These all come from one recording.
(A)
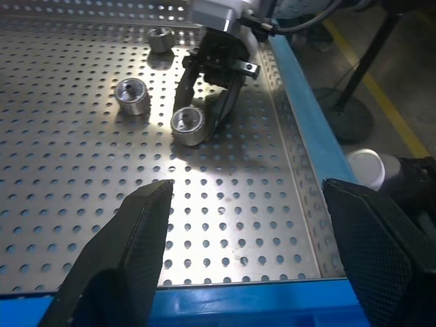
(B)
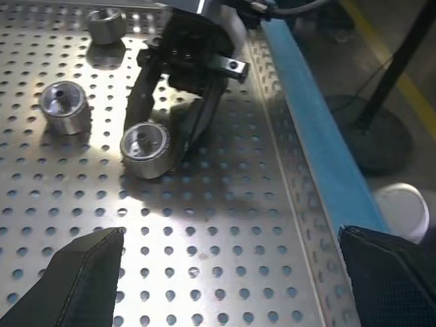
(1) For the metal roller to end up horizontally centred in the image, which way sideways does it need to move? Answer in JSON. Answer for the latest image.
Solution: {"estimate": "right"}
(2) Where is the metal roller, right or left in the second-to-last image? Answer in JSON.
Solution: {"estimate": "left"}
